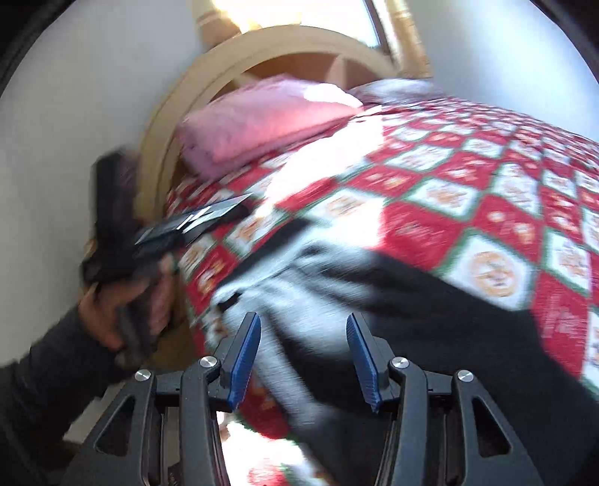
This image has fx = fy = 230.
Q: the spot at pixel (424,116) further from lens than the spot at pixel (315,158)
A: yes
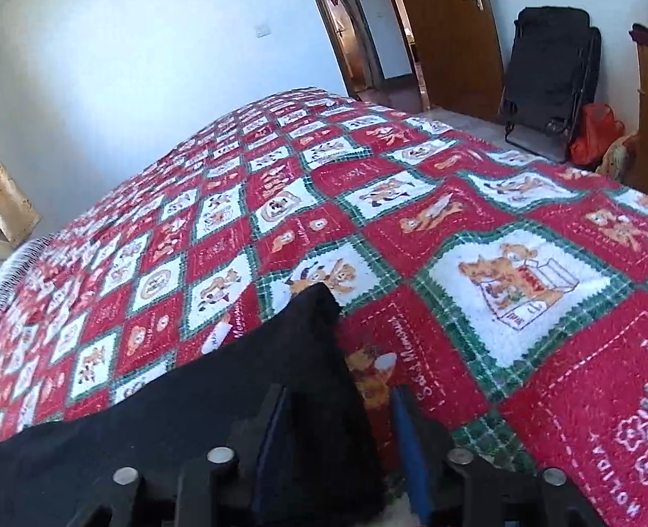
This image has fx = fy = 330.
Q: the spot at pixel (344,446) further from lens than the spot at pixel (242,268)
A: no
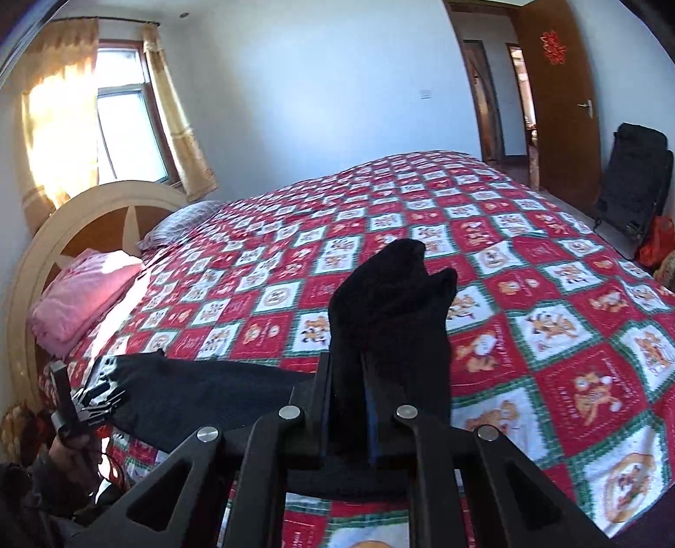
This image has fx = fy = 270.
Q: the spot at pixel (195,342) further from lens than the spot at pixel (346,163)
A: no
